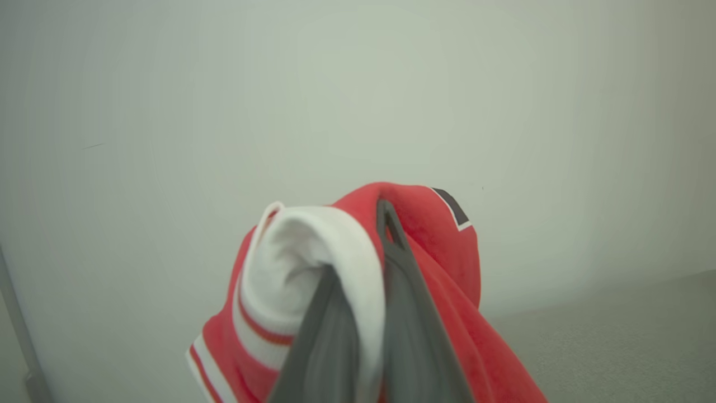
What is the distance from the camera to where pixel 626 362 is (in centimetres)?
43.8

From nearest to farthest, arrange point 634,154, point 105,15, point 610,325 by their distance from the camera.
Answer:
point 610,325
point 105,15
point 634,154

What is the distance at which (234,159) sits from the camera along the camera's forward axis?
734 millimetres

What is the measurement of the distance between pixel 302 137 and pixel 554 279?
0.858 metres

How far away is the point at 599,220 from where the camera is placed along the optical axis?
803mm

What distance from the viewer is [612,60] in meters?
0.711

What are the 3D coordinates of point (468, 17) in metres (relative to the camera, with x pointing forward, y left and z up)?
(0.678, -0.269, 0.515)

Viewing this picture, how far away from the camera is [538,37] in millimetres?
694

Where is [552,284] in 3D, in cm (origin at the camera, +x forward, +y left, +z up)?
(83.6, -59.0, -19.2)

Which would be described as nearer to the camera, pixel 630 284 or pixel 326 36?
pixel 326 36

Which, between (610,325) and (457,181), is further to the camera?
(457,181)

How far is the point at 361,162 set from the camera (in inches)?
29.49

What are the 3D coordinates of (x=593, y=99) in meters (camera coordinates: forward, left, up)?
(0.738, -0.642, 0.339)

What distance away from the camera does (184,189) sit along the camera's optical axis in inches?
29.26

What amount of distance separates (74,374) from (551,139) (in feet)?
5.330

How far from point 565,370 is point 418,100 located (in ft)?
2.171

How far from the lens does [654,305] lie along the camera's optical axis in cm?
54.1

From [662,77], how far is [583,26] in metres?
0.294

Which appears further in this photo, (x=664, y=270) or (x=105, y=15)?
(x=664, y=270)

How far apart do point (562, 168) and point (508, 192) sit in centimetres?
16.8

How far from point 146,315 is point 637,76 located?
5.176 ft

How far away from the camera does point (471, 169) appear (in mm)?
764

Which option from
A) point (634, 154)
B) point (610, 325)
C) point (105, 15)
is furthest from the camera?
point (634, 154)
